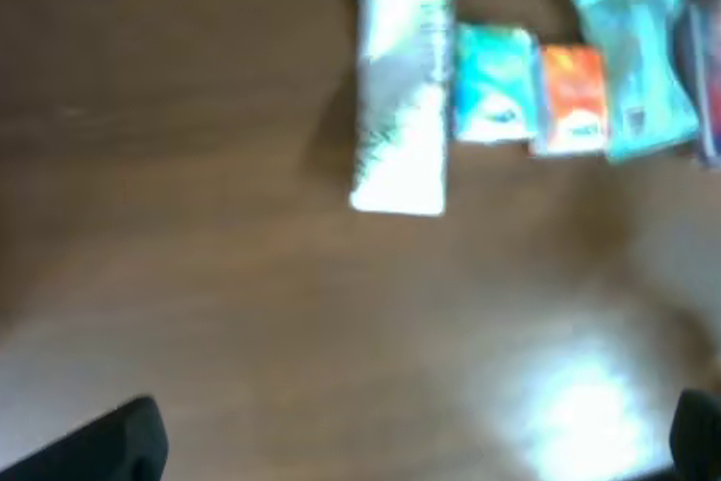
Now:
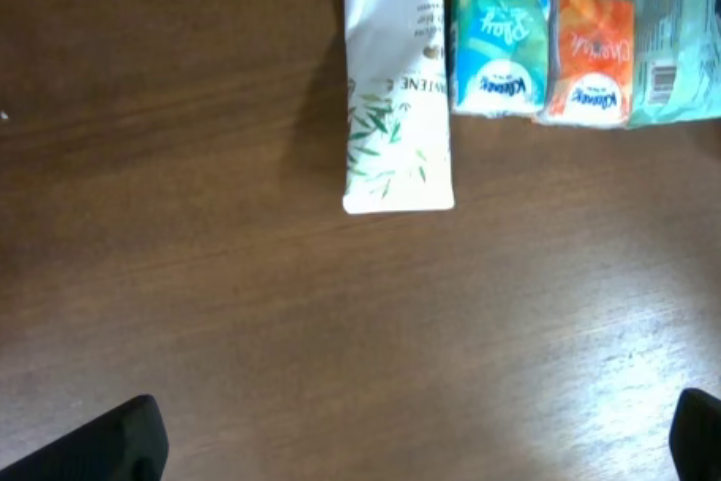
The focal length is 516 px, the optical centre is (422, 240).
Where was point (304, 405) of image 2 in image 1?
[303, 377]
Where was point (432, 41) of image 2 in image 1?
[433, 73]
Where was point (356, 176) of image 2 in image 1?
[364, 178]
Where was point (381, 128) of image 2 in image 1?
[387, 140]
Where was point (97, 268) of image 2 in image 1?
[135, 244]
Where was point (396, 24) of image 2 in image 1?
[404, 58]
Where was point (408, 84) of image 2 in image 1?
[411, 105]
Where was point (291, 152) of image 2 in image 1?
[309, 158]
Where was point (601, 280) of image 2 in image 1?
[563, 286]
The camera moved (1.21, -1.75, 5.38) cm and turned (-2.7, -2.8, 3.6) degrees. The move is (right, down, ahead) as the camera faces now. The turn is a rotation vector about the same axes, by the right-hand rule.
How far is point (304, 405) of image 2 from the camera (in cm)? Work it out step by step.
Match in image 1: (303, 377)
Lens distortion: small
With the camera's turn undone = (303, 377) rotated by (2.7, 2.8, -3.6) degrees = (338, 356)
Parallax in y = 356 - 405 = -49 px
Pixels from centre = 356 - 240 = 116 px
Depth = (focal length × move down - pixels from centre × move ahead) / parallax = (516 × (-1.75) - 116 × 5.38) / (-49) = (-903 - 624.08) / (-49) = -1527.08 / (-49) = 31.2 cm
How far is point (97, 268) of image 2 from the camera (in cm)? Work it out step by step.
Match in image 1: (135, 244)
Lens distortion: small
With the camera's turn undone = (135, 244) rotated by (2.7, 2.8, -3.6) degrees = (167, 237)
Parallax in x = 167 - 97 = 70 px
Pixels from centre = 167 - 422 = -255 px
Depth = (focal length × move right - pixels from centre × move ahead) / parallax = (516 × 1.21 - (-255) × 5.38) / 70 = (624.36 - (-1371.9)) / 70 = 1996.26 / 70 = 28.5 cm
